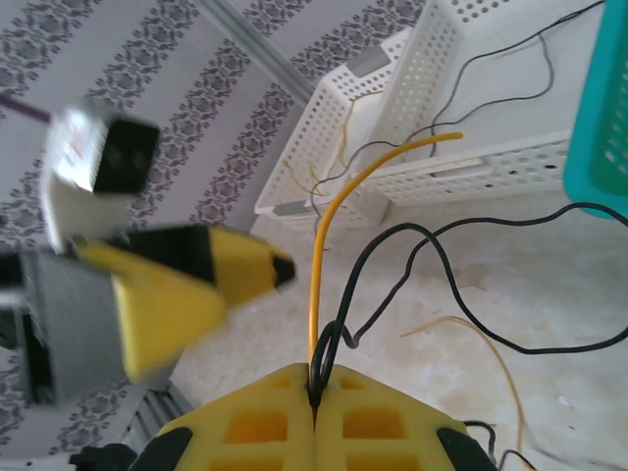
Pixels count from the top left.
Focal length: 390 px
Operator: Where along the depth axis is point x=218, y=366, counting from the camera? No need to be exact.
Robot: About 60 centimeters.
Operator: Say the depth of point x=412, y=339. No need to be exact.
Robot: About 37 centimeters.
Operator: Need the camera-distance difference: point x=205, y=140 minus point x=292, y=348. No need to be exact.
Robot: About 31 centimeters.
Operator: Which sits further from the lens, point x=423, y=428 or point x=241, y=364?
Robot: Point x=241, y=364.
Operator: How much is the distance from point x=570, y=235 to point x=241, y=364? No need to be exact.
Robot: About 44 centimeters.
Operator: What's the camera depth reading for point x=570, y=235? No need to be exact.
Robot: About 31 centimeters.
Operator: Point x=412, y=339 is how far from point x=205, y=140? No need to be exact.
Robot: About 61 centimeters.
